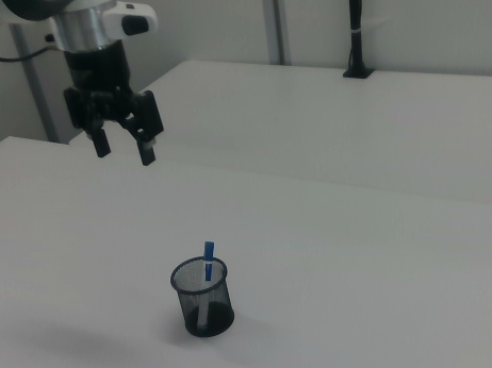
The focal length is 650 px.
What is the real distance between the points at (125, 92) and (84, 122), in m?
0.108
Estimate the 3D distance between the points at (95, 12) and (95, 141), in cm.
20.4
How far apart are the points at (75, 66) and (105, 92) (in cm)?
5.3
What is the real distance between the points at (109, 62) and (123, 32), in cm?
4.2
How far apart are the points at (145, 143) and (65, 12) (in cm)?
19.3
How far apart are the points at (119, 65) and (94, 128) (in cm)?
11.8
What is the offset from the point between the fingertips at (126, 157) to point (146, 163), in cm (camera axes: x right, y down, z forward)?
3.5, 1.0, -3.1
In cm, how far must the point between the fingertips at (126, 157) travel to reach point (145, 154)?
4.9
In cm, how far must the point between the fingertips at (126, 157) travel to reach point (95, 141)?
4.9
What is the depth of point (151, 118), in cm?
86.1
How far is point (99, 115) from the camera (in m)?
0.884
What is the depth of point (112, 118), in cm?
87.3
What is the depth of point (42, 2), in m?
0.694
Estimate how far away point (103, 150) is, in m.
0.936
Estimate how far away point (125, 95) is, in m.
0.843
